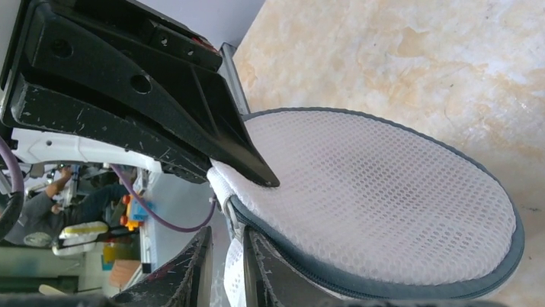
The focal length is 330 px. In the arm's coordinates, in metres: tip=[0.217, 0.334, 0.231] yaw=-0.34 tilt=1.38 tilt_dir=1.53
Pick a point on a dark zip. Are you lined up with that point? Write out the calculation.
Dark zip: pixel (494, 286)
Spot straight below the gripper: (457, 262)
Error right in the image ~ 0.064 m
Error up in the image ~ -0.024 m
Image right, in the arm's axes = (cos(yaw), sin(yaw)) = (cos(-0.34), sin(-0.34)) = (0.943, -0.333)
Image up, in the arm's axes = (-sin(yaw), cos(yaw)) = (0.333, 0.943)
Move = error right * image right + error up * image up = 0.064 * (0.943, -0.333) + (-0.024) * (0.333, 0.943) = (0.052, -0.044) m
Target = tip + move = (0.217, 0.334) + (0.052, -0.044) = (0.269, 0.290) m
Length of the move = sqrt(0.052**2 + (-0.044)**2) = 0.068 m
Lined up (within 0.02 m)? 0.068 >= 0.02, so no
